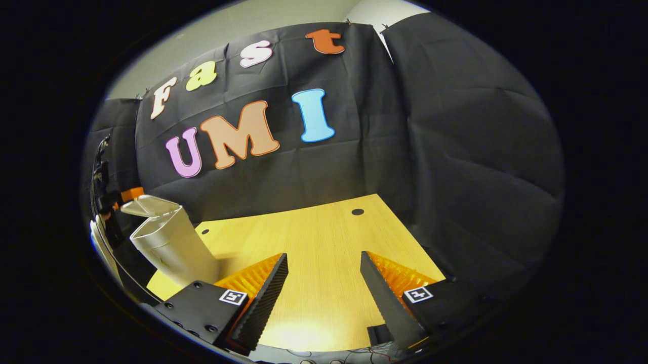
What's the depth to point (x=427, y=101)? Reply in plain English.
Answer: Relative to the camera, point (x=427, y=101) sits at a depth of 559 millimeters.
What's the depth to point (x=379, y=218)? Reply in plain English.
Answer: Relative to the camera, point (x=379, y=218) sits at a depth of 672 millimeters.
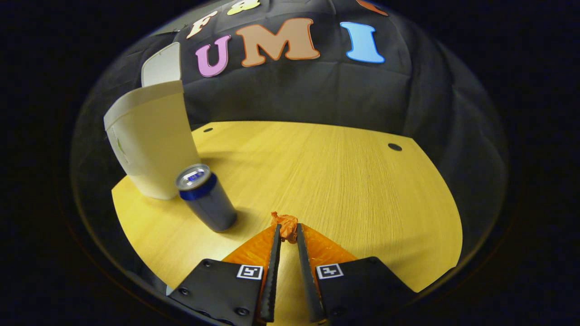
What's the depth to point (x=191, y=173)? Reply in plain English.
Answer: Relative to the camera, point (x=191, y=173) sits at a depth of 165 millimeters.
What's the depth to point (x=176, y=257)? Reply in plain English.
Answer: Relative to the camera, point (x=176, y=257) sits at a depth of 159 millimeters.
